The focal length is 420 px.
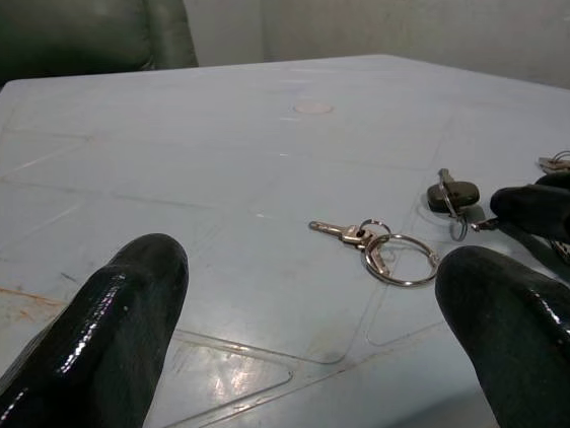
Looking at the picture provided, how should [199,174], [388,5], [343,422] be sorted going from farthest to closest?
[388,5], [199,174], [343,422]

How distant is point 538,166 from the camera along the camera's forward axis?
36.0cm

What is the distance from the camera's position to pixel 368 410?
0.160 meters

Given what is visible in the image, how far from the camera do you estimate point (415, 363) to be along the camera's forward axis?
0.179 metres

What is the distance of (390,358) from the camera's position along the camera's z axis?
0.181m

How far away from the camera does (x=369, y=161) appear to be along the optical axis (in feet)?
1.247

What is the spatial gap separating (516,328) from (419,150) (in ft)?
1.154

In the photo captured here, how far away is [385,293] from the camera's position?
21.9cm

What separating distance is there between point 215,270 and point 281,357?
7.5 cm

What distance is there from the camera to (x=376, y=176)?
0.349 meters

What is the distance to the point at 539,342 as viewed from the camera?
0.221ft

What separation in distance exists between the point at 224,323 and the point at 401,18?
1036 millimetres

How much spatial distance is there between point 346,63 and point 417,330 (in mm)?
731

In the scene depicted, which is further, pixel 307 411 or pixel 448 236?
pixel 448 236

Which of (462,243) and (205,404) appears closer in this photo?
(205,404)

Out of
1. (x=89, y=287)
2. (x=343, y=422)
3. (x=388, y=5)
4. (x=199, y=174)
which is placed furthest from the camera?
(x=388, y=5)

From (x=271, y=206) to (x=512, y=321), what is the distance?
240mm

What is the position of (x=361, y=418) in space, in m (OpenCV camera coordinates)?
(0.030, 0.079, 0.157)

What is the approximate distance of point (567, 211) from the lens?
22.0 cm

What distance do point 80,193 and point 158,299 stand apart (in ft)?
0.957

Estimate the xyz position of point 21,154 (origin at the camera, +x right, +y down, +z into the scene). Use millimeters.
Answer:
(-269, -61, 422)

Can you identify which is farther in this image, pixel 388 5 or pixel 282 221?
pixel 388 5

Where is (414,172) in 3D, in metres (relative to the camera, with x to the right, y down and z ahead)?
(0.111, -0.035, 0.356)
